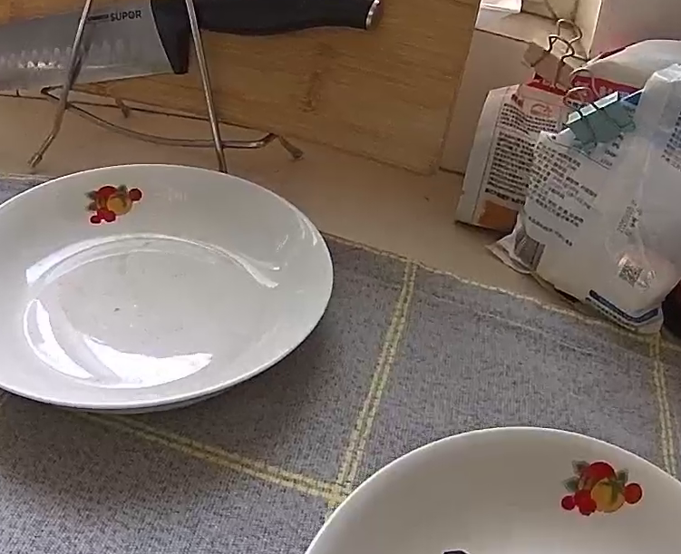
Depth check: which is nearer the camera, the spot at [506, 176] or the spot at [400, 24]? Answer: spot at [400, 24]
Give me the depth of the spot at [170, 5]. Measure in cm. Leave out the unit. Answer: 35.4
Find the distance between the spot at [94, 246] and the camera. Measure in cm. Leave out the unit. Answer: 34.4
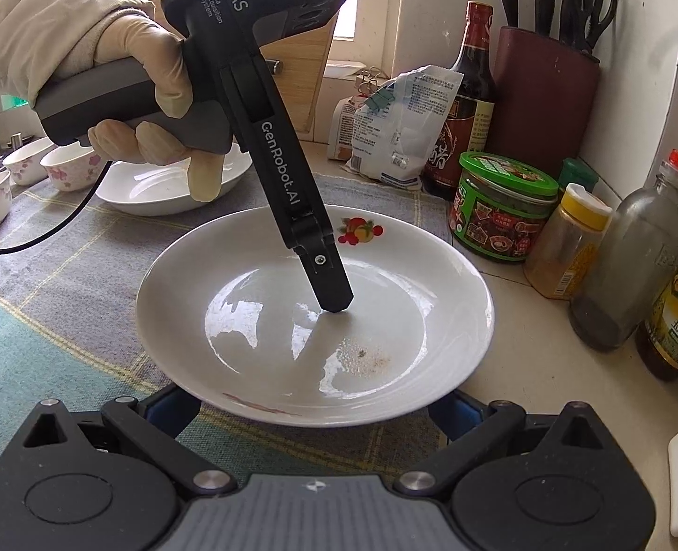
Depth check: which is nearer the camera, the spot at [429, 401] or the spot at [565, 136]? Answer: spot at [429, 401]
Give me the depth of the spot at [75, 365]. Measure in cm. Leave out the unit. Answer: 17.3
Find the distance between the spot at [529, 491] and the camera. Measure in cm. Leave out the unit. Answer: 4.7
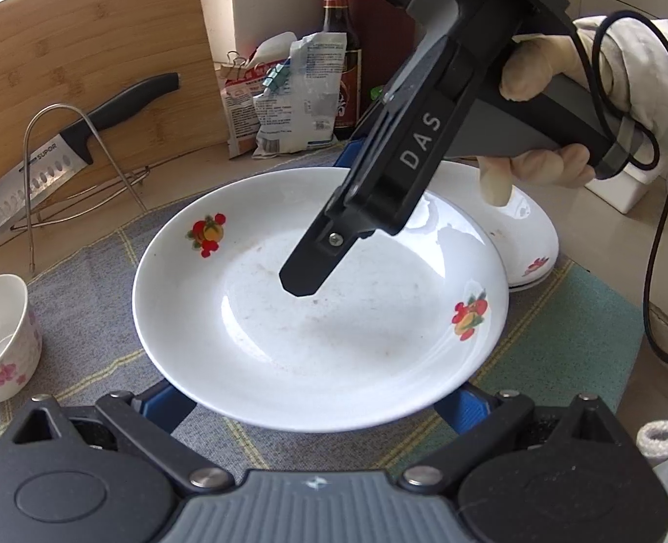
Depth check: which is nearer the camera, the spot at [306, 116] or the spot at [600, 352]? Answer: spot at [600, 352]
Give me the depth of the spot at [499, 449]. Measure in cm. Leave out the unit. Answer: 7.1
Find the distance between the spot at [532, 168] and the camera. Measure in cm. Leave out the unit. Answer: 16.6
